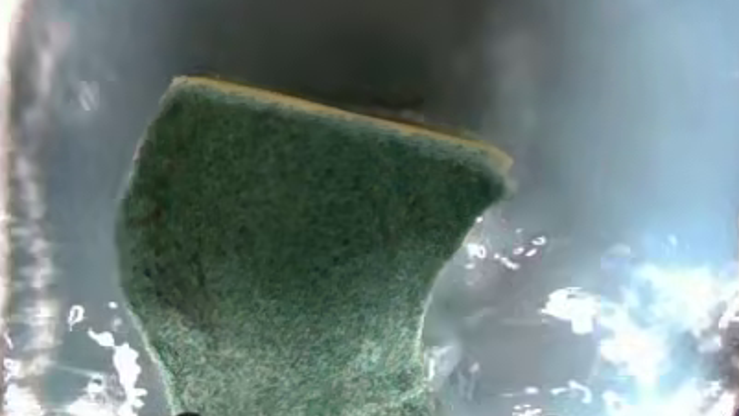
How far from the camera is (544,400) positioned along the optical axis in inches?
5.79

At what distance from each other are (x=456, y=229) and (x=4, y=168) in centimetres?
9.7

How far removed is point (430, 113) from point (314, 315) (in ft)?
0.168

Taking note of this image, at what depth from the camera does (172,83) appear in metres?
0.127

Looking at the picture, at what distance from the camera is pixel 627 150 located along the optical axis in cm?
14.0

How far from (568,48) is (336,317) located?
0.079 metres

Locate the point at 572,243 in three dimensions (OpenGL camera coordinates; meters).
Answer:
(0.048, -0.009, -0.141)

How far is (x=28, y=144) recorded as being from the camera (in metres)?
0.127

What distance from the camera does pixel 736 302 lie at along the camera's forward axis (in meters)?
0.148

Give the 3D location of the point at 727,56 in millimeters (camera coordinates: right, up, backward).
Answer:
(82, 35, -138)

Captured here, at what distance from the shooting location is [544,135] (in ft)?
0.449

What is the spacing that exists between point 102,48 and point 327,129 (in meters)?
0.050

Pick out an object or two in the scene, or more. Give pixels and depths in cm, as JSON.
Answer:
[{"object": "green sponge", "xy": [292, 310], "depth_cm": 12.8}]

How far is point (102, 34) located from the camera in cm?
12.5

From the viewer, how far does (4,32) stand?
0.399 feet
